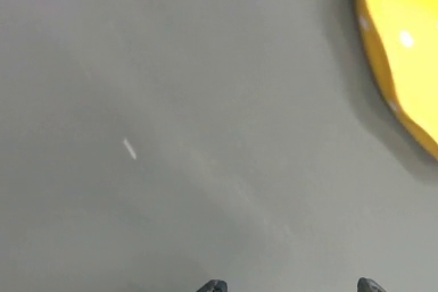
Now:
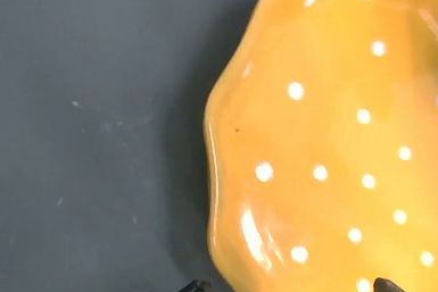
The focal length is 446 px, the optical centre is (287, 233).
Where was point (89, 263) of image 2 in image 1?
[150, 84]
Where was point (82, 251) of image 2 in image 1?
[143, 73]
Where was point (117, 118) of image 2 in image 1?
out of view
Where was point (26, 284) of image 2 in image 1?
[101, 102]
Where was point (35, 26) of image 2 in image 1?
out of view
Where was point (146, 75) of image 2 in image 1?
out of view
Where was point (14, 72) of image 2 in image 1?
out of view
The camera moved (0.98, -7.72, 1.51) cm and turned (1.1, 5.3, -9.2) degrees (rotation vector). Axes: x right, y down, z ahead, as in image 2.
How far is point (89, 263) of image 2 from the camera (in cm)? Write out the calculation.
In image 1: (150, 84)
Lens distortion: small
Corrected for the turn = (150, 84) rotated by (-1.1, -5.3, 9.2) degrees = (131, 65)
Parallax in y = 65 - 263 = -198 px
Pixels from centre = 65 - 233 = -168 px
Depth = (focal length * move down - pixels from centre * move ahead) / parallax = (446 * (-7.72) - (-168) * 1.51) / (-198) = (-3443.12 - (-253.68)) / (-198) = -3189.44 / (-198) = 16.1 cm
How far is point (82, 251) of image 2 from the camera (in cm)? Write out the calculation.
In image 1: (143, 73)
Lens distortion: small
Corrected for the turn = (143, 73) rotated by (-1.1, -5.3, 9.2) degrees = (125, 53)
Parallax in y = 53 - 251 = -198 px
Pixels from centre = 53 - 233 = -180 px
Depth = (focal length * move down - pixels from centre * move ahead) / parallax = (446 * (-7.72) - (-180) * 1.51) / (-198) = (-3443.12 - (-271.8)) / (-198) = -3171.32 / (-198) = 16.0 cm
